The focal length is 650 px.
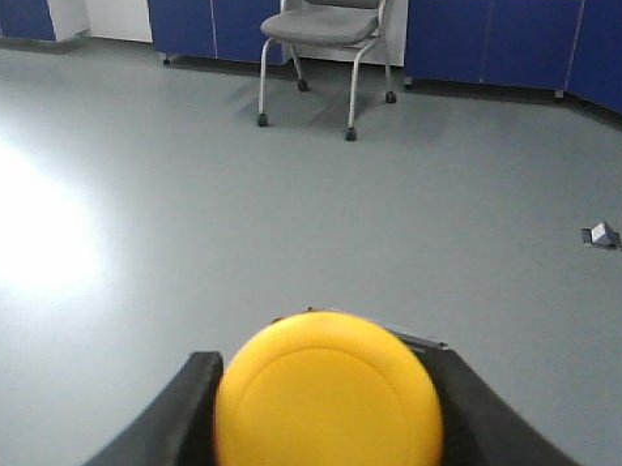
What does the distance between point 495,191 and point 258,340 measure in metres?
2.436

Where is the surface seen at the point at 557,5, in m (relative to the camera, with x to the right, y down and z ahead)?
(1.125, -1.041, 2.964)

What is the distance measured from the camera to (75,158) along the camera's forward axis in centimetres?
277.0

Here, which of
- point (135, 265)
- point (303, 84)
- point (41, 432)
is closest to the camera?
point (41, 432)

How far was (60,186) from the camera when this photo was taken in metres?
2.546

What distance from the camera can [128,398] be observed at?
5.138 feet

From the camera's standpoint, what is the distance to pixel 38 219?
2321 mm

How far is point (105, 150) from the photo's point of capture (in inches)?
111.37

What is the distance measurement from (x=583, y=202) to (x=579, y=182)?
169 mm

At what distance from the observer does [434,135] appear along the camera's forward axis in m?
2.904

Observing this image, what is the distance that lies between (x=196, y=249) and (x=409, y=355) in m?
2.059

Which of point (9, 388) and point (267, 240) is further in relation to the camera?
point (267, 240)

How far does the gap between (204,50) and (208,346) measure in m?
2.360

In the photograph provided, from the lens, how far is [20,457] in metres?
1.429

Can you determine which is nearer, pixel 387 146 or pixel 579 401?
pixel 579 401

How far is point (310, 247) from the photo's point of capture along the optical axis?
6.973 feet

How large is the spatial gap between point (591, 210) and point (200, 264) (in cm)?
137.3

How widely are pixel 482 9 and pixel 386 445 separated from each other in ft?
10.714

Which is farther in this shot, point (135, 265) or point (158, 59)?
point (158, 59)

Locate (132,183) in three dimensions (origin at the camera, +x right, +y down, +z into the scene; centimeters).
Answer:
(-69.9, -19.5, 255.3)

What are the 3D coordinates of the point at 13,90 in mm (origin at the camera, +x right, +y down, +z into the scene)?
(-1594, -765, 3529)

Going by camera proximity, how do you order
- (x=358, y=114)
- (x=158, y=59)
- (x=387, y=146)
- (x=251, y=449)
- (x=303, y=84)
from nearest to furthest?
(x=251, y=449) → (x=387, y=146) → (x=358, y=114) → (x=303, y=84) → (x=158, y=59)

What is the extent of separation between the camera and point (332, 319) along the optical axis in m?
0.107
